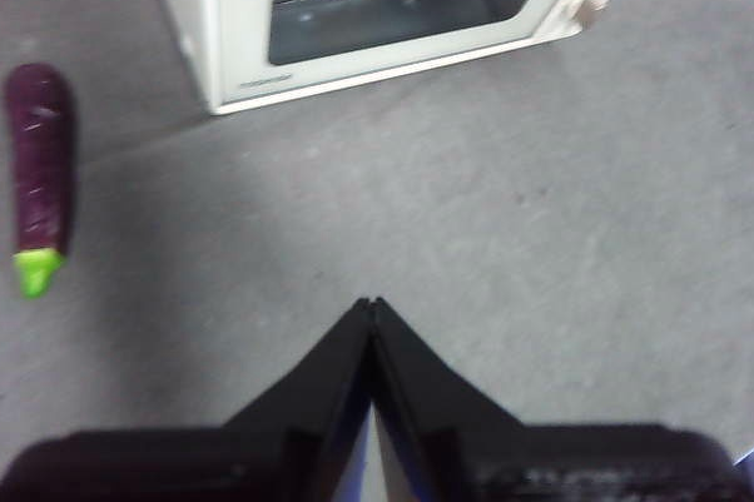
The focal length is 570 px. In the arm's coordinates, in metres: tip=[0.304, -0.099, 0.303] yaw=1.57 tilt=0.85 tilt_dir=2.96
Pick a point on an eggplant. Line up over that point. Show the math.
Eggplant: pixel (39, 100)
Going straight down, the gripper lands at: (286, 444)
Offset right in the image ~ -0.188 m
Offset up in the image ~ 0.217 m
Image right, in the arm's axes = (cos(yaw), sin(yaw)) = (cos(1.57), sin(1.57)) = (0.001, 1.000)
Image up, in the arm's axes = (-sin(yaw), cos(yaw)) = (-1.000, 0.001)
Move = offset right * image right + offset up * image up = -0.188 * (0.001, 1.000) + 0.217 * (-1.000, 0.001) = (-0.217, -0.188) m
Goal = tip + move = (0.304, -0.099) + (-0.217, -0.188) = (0.087, -0.287) m
Distance to move = sqrt((-0.217)**2 + (-0.188)**2) = 0.287 m
Already lined up (within 0.02 m)? 0.287 >= 0.02, so no
